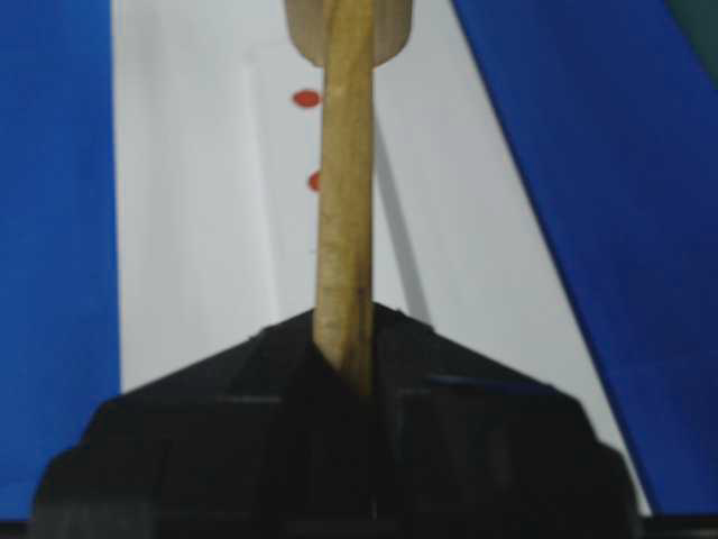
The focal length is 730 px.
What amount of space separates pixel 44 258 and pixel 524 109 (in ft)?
0.966

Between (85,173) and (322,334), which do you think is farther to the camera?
(85,173)

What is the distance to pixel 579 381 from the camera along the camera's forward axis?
35.2 centimetres

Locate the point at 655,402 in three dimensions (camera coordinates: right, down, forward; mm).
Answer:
(148, 60, 357)

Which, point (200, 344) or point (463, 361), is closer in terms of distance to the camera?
point (463, 361)

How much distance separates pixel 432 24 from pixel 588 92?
110 millimetres

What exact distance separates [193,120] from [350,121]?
1.036 ft

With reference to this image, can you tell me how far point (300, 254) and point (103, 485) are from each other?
0.301m

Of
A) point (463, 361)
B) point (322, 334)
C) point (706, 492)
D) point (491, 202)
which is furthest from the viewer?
point (491, 202)

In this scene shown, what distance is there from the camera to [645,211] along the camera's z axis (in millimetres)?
417

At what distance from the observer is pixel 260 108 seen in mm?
419

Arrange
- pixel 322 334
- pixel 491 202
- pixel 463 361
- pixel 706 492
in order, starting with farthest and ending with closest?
pixel 491 202 → pixel 706 492 → pixel 322 334 → pixel 463 361

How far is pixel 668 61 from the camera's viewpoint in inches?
18.91

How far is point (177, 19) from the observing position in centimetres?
47.3

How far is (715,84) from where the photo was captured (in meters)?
0.471

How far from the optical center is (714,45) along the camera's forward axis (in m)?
0.477

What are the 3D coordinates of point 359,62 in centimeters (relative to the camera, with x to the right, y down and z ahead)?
(0.1, -4.1, 13.9)

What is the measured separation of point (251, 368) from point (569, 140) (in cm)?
38.7

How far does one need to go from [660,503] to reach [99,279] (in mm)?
296

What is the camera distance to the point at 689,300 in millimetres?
388

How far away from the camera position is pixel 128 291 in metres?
0.370

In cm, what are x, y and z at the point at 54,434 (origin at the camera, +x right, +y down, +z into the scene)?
(-14.0, 7.2, 34.0)
